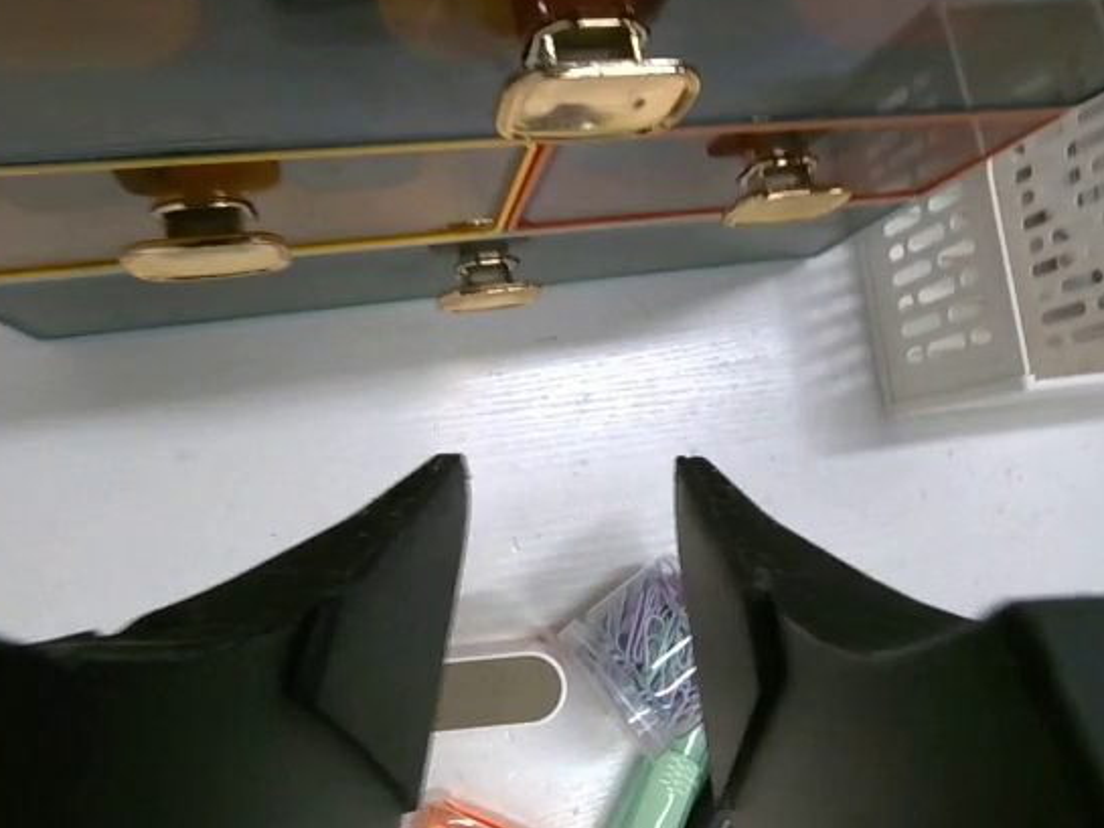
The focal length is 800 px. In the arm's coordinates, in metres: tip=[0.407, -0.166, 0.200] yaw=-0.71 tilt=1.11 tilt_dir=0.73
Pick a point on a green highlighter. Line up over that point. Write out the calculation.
Green highlighter: at (645, 824)
Spot straight below the gripper: (468, 514)
Offset right in the picture ~ 0.072 m
Offset up in the picture ~ -0.122 m
Picture right, in the arm's axes = (cos(yaw), sin(yaw)) = (cos(-0.71), sin(-0.71)) = (0.758, -0.652)
Picture up, in the arm's axes = (-sin(yaw), cos(yaw)) = (0.652, 0.758)
Move = offset right * picture right + offset up * picture up = 0.072 * (0.758, -0.652) + (-0.122) * (0.652, 0.758) = (-0.025, -0.139) m
Target = tip + move = (0.407, -0.166) + (-0.025, -0.139) = (0.382, -0.305) m
Length of the move = sqrt((-0.025)**2 + (-0.139)**2) = 0.141 m
Lined up already (within 0.02 m)? 0.141 >= 0.02, so no
